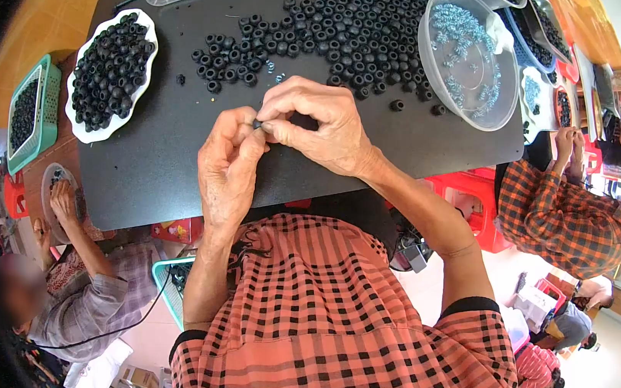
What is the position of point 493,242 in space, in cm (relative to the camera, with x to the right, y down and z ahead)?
(72.1, 20.5, 71.6)

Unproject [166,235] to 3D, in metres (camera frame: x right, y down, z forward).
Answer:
(-0.631, 0.184, 0.882)

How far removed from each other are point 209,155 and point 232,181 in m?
0.03

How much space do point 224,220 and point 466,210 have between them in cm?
148.8

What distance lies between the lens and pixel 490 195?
0.76 metres

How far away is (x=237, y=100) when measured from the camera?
25.1 cm

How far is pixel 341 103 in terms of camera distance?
0.19 metres

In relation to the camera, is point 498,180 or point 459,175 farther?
point 459,175

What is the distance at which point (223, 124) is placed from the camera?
200 mm

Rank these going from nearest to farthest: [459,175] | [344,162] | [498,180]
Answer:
[344,162]
[498,180]
[459,175]

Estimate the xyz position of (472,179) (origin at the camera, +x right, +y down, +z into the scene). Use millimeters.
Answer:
(694, -58, 846)

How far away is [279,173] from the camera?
275mm

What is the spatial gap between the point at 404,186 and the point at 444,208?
7.3cm

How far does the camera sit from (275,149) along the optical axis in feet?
0.88

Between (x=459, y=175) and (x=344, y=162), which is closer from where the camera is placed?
(x=344, y=162)

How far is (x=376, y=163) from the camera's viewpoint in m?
0.23

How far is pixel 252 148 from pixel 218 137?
1.32 inches

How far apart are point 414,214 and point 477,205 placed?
131.9cm

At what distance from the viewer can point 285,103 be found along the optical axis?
0.19 metres

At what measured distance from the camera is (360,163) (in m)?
0.23

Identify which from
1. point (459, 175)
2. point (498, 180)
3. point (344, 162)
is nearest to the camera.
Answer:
point (344, 162)

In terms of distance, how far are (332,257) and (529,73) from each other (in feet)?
2.44
